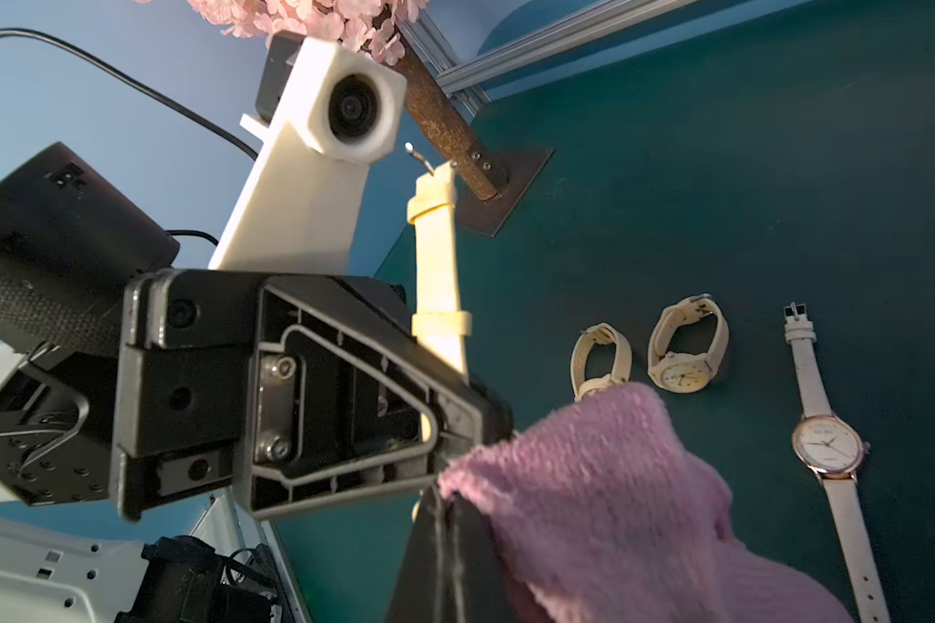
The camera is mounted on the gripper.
1. Looking at this picture, how long is the white-strapped watch at (677,372)? Roughly is fine. Answer in a sentence.
The span of the white-strapped watch at (677,372) along its longest direction is 7 centimetres.
2. depth from camera for the white-strapped watch at (677,372)
Roughly is fine. Answer in a sentence.
The distance from the camera to the white-strapped watch at (677,372) comes out to 30 centimetres.
